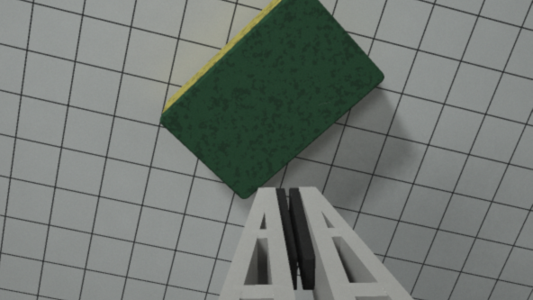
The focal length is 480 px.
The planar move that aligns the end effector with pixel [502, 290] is 5.6 in right and 5.1 in down.
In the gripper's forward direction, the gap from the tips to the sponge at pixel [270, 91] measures 3.8 in.
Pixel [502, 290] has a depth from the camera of 11.2 in.
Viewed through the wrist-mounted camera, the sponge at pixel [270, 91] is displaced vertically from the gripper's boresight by 0.1 in up.
